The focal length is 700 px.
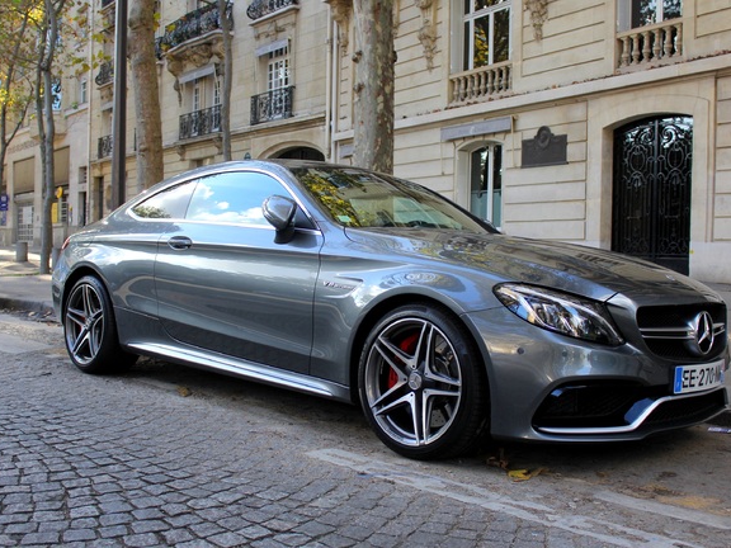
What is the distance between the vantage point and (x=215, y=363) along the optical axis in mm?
4377

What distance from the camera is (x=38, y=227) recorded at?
36470 millimetres

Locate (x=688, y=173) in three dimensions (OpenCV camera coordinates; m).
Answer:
(5.82, -1.82, 12.52)

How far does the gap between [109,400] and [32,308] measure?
6.81 metres

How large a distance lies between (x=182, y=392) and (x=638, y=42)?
457 inches

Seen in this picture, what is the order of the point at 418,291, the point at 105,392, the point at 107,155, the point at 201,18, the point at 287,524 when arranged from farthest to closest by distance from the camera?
the point at 107,155, the point at 201,18, the point at 105,392, the point at 418,291, the point at 287,524

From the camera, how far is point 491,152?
15.9m

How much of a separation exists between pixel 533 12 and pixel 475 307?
12881 millimetres

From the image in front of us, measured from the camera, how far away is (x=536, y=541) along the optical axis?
2542mm

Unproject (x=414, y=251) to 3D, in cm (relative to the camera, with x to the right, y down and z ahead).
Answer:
(25, -11, 353)

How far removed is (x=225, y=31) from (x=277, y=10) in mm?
6533

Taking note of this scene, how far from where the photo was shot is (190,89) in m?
26.3

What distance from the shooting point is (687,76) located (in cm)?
1204

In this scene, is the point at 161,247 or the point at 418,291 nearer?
the point at 418,291

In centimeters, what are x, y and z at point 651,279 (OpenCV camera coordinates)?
(141, 3, 343)

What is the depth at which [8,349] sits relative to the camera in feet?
21.8

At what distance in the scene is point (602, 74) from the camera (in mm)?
13359

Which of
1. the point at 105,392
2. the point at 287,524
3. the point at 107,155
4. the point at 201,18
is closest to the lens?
the point at 287,524

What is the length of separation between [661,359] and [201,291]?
276 centimetres

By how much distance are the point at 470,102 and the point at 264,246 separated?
12.6 m

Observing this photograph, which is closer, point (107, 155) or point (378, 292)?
point (378, 292)

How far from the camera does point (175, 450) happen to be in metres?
3.53

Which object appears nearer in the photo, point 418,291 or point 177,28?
point 418,291
